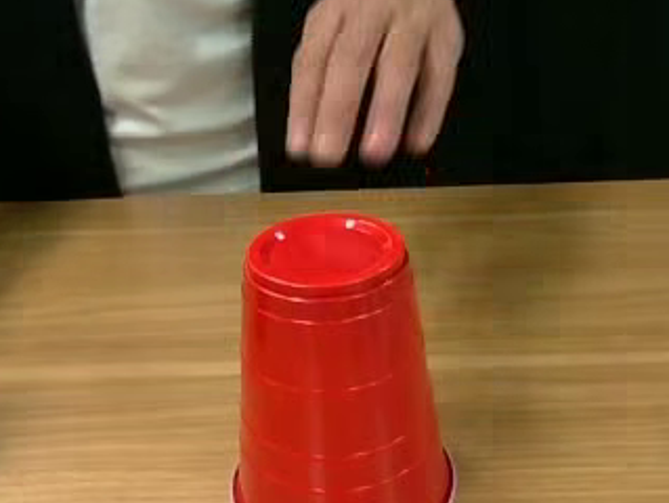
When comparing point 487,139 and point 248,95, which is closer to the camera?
point 248,95

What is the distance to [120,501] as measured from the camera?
0.367 m

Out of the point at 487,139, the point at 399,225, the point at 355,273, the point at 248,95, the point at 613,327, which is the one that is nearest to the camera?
the point at 355,273

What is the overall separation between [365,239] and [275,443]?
0.083 metres

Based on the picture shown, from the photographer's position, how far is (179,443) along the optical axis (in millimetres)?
398

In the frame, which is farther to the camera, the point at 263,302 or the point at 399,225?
the point at 399,225

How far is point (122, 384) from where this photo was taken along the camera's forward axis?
0.442 meters

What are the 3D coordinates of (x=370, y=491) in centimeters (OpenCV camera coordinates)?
(1.3, 8.9, 31.3)

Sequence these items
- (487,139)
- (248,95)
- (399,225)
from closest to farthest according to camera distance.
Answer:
(399,225) → (248,95) → (487,139)

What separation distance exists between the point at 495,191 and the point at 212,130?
0.781ft

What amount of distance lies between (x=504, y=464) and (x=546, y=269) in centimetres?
18.1

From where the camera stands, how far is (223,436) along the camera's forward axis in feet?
1.312

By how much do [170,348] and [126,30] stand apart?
0.948ft

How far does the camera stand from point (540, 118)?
875 millimetres

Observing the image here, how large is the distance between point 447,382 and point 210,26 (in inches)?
14.04

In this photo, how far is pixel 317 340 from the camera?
283 mm

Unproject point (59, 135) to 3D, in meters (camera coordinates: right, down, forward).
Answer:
(-0.232, -0.099, 0.685)

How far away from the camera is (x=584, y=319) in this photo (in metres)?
0.465

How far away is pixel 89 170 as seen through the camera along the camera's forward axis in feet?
2.301

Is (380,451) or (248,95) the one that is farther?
(248,95)

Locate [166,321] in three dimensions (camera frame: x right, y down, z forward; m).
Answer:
(-0.100, 0.041, 0.496)

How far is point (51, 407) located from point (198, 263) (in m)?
0.157

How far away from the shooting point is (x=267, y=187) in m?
0.690
